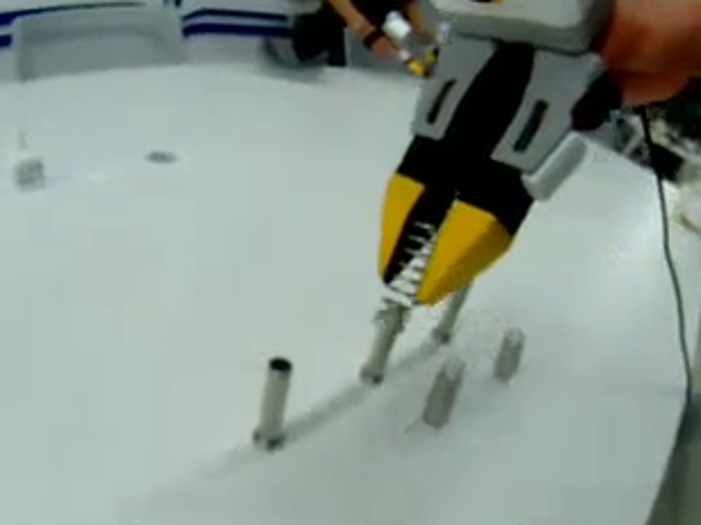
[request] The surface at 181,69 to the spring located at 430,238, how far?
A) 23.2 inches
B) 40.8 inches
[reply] B) 40.8 inches
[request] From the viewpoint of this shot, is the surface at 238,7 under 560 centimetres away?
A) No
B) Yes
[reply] B) Yes
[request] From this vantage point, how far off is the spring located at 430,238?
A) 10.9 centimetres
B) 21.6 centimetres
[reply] B) 21.6 centimetres
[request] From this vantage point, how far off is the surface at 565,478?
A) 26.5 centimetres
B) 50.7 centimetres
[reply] A) 26.5 centimetres
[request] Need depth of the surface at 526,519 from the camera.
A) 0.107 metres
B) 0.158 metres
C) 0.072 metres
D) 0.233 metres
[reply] D) 0.233 metres
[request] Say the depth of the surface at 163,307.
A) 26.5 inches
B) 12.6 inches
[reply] B) 12.6 inches
